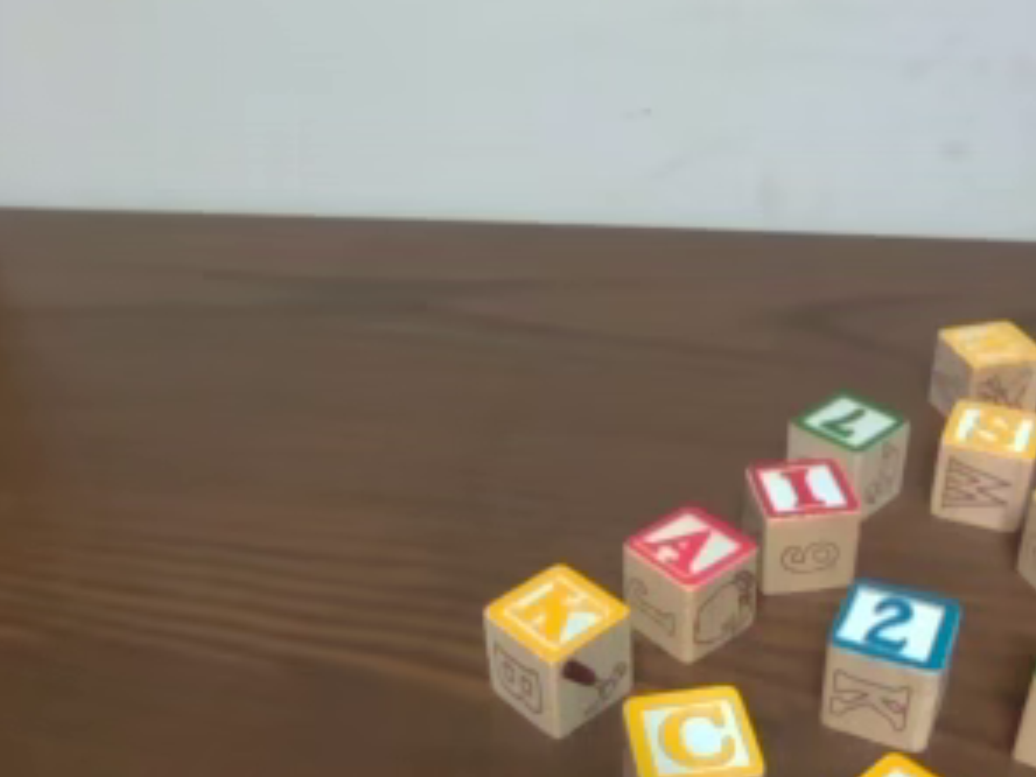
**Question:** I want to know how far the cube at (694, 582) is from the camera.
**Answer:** 32.2 cm

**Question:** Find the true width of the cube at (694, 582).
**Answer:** 3.9 cm

